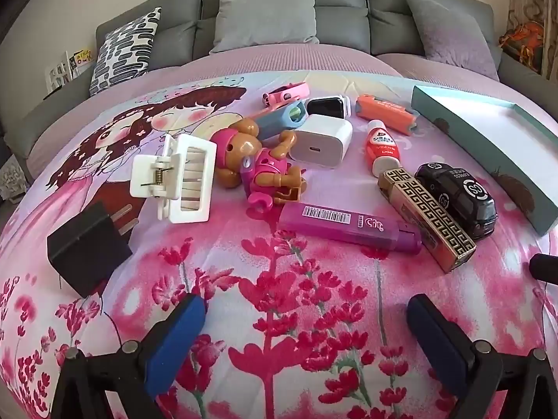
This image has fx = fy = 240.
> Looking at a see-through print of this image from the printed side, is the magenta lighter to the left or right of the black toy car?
Left
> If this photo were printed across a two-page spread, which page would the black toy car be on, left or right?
Right
